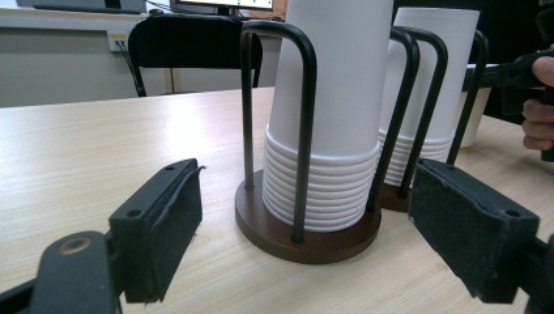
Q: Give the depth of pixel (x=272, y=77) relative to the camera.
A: 172.5 cm
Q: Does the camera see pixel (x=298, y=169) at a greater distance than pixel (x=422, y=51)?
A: no
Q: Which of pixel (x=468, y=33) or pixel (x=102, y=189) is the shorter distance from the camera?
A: pixel (x=468, y=33)
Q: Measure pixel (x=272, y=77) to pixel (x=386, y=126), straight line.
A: 157.2 cm
